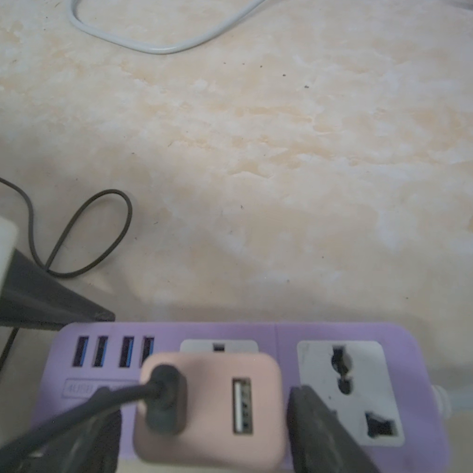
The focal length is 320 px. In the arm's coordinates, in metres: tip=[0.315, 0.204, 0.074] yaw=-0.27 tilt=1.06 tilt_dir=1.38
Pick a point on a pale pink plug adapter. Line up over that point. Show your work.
Pale pink plug adapter: pixel (234, 433)
Spot straight below the gripper: (205, 385)
Gap right in the image: about 0.009 m
Gap up in the image: about -0.011 m
Image right, in the arm's axes = (cos(yaw), sin(yaw)) = (cos(-0.27), sin(-0.27)) = (0.964, -0.267)
Image up, in the arm's axes = (-sin(yaw), cos(yaw)) = (0.267, 0.964)
Move = gap right * image right + gap up * image up = 0.009 * (0.964, -0.267) + (-0.011) * (0.267, 0.964) = (0.006, -0.013) m
New position = tip + move = (0.315, 0.204) + (0.006, -0.013) = (0.321, 0.191) m
Length of the move = sqrt(0.006^2 + (-0.013)^2) = 0.014 m
Lined up to begin with (within 0.02 m)? 0.014 < 0.02, so yes
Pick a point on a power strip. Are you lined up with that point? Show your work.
Power strip: pixel (359, 363)
Spot straight below the gripper: (205, 385)
Gap right in the image: about 0.053 m
Gap up in the image: about 0.008 m
Image right, in the arm's axes = (cos(yaw), sin(yaw)) = (cos(-0.27), sin(-0.27)) = (0.964, -0.267)
Image up, in the arm's axes = (-sin(yaw), cos(yaw)) = (0.267, 0.964)
Move = gap right * image right + gap up * image up = 0.053 * (0.964, -0.267) + 0.008 * (0.267, 0.964) = (0.053, -0.006) m
New position = tip + move = (0.315, 0.204) + (0.053, -0.006) = (0.368, 0.198) m
Length of the move = sqrt(0.053^2 + (-0.006)^2) = 0.053 m
Lined up (within 0.02 m)? 0.053 >= 0.02, so no
